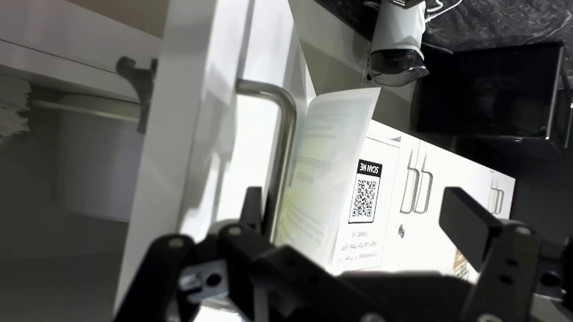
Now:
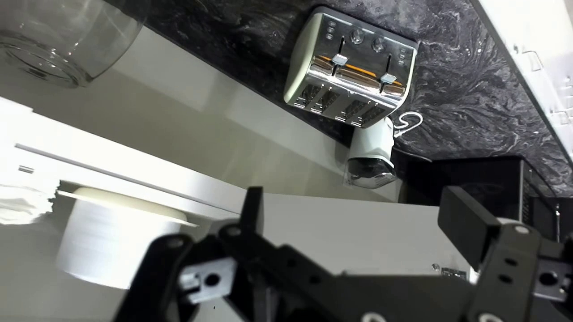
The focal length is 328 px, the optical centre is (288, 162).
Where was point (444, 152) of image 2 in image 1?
[471, 42]
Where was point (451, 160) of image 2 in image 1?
[476, 50]
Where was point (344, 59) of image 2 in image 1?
out of view
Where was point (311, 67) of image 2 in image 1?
out of view
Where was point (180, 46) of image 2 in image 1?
out of view
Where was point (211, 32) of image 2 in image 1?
out of view
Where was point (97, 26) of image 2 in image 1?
out of view
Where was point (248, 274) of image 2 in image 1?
on the gripper
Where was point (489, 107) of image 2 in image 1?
out of view
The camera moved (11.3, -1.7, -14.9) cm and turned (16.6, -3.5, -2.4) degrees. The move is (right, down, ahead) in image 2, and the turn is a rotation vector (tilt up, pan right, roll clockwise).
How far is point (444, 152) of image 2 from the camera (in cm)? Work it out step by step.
Match in image 1: (471, 42)
Lens distortion: small
With the camera's turn undone = (471, 42) rotated by (-16.6, 3.5, 2.4) degrees = (490, 147)
Disparity in x = 490 - 444 = 46 px
Pixels from centre = 490 - 288 = 202 px
Depth = (focal length * move right - pixels from centre * move ahead) / disparity = (328 * 11.3 - 202 * (-14.9)) / 46 = (3706.4 - (-3009.8)) / 46 = 6716.2 / 46 = 146.0 cm
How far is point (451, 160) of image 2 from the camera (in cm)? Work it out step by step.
Match in image 1: (476, 50)
Lens distortion: small
With the camera's turn undone = (476, 50) rotated by (-16.6, 3.5, 2.4) degrees = (496, 155)
Disparity in x = 496 - 451 = 45 px
Pixels from centre = 496 - 288 = 208 px
Depth = (focal length * move right - pixels from centre * move ahead) / disparity = (328 * 11.3 - 208 * (-14.9)) / 45 = (3706.4 - (-3099.2)) / 45 = 6805.6 / 45 = 151.2 cm
